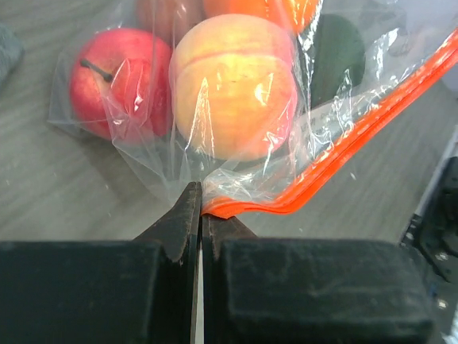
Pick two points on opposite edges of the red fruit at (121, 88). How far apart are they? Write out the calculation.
Actual span ≈ 7.1 cm
Endpoints: (121, 28), (121, 139)
Span in the image = 139 − 28 = 111 px
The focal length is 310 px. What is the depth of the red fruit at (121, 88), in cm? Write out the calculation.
Depth = focal length × actual span ÷ span in the image = 310 × 7.1 ÷ 111 = 19.8 cm
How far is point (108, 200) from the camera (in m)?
0.234
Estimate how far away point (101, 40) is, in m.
0.198
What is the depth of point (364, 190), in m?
0.368
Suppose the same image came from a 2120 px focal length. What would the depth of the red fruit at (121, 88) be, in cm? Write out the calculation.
Depth = focal length × actual span ÷ span in the image = 2120 × 7.1 ÷ 111 = 135.6 cm
